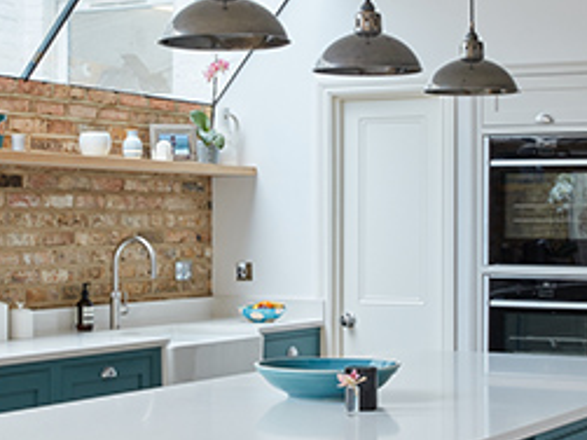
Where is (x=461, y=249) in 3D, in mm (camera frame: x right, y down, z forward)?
(772, 133, 6609)

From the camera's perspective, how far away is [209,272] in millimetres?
7193

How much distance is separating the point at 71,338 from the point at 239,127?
1.82 m

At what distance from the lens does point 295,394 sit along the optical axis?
3694 millimetres

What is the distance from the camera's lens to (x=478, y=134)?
6.54 metres

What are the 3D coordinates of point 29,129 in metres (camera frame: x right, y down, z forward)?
(-1.11, -0.38, 6.01)

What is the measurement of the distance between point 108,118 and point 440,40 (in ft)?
5.11

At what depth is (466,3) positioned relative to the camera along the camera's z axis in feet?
21.5

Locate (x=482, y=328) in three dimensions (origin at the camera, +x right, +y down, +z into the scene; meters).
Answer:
(0.86, 0.49, 6.56)

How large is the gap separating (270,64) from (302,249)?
926 mm

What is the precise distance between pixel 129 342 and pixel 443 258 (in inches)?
69.7

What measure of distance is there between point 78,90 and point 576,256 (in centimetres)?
231

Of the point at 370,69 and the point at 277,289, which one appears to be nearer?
the point at 370,69

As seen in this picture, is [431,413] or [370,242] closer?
[431,413]

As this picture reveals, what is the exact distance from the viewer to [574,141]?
6.35 metres

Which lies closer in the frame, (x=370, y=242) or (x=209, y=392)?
(x=209, y=392)

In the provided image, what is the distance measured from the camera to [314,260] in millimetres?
6943

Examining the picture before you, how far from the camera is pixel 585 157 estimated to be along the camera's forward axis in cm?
632

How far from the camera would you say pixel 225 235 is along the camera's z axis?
717 centimetres

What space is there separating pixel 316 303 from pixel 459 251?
76cm

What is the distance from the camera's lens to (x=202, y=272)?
23.4 ft
